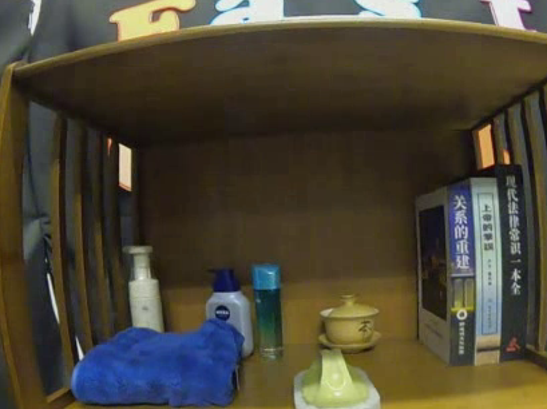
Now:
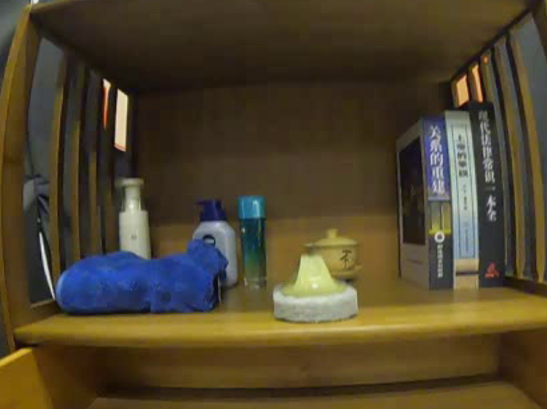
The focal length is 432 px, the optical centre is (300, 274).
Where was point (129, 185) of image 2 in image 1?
[137, 252]
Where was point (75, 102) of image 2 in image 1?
[73, 169]
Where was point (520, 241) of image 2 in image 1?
[544, 313]
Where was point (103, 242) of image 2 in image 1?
[114, 312]
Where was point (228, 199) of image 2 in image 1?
[241, 267]
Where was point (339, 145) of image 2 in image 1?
[355, 202]
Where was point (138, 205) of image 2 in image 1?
[148, 274]
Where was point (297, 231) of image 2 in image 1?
[313, 297]
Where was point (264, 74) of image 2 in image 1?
[275, 127]
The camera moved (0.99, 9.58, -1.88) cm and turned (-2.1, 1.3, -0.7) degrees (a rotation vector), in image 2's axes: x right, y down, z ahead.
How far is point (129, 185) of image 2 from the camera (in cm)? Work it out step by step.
Same point in image 1: (137, 252)
Lens distortion: too large to triangulate
Depth by eye ≈ 62.7 cm
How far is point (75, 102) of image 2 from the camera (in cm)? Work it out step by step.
Same point in image 1: (73, 169)
Lens distortion: too large to triangulate
Depth by eye ≈ 49.1 cm
